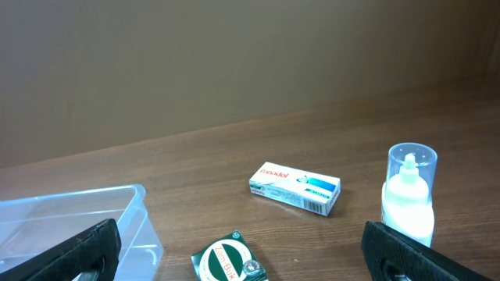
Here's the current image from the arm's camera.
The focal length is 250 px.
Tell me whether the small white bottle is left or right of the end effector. Right
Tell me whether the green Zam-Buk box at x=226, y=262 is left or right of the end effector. Left
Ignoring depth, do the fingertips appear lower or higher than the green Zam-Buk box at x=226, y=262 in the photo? Higher
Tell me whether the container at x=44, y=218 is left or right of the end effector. Left
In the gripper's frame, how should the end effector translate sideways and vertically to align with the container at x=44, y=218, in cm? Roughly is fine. 29 cm left, then 18 cm down
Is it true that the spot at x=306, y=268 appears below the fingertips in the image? Yes
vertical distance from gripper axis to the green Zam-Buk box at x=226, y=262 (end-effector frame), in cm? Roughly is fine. 15 cm down
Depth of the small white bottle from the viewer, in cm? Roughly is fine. 18 cm
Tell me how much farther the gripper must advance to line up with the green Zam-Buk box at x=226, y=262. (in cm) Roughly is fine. 11 cm
